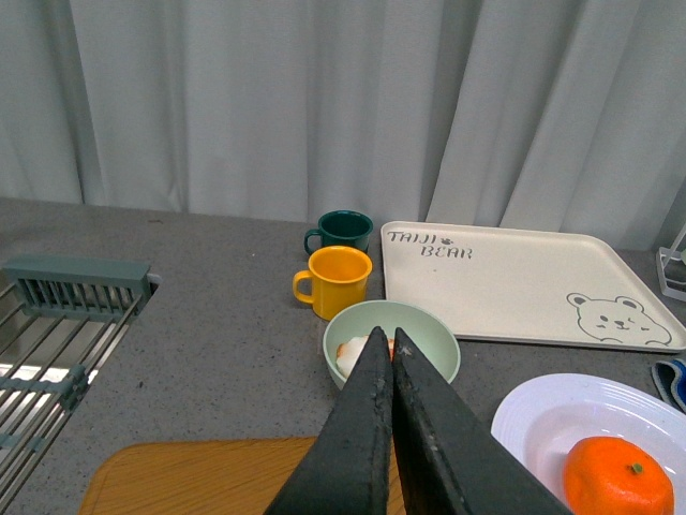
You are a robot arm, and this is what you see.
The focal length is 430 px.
Along the camera's viewing axis, the spot at (528, 140) is 0.655m out.
Relative to the camera, the spot at (98, 452) sits at a depth of 0.370m.
The camera is separated from the spot at (268, 240) by 0.694m.
Between the spot at (371, 350) and the spot at (326, 192), the lens is nearest to the spot at (371, 350).
From the spot at (268, 240) to the spot at (371, 350) it is 0.621m.
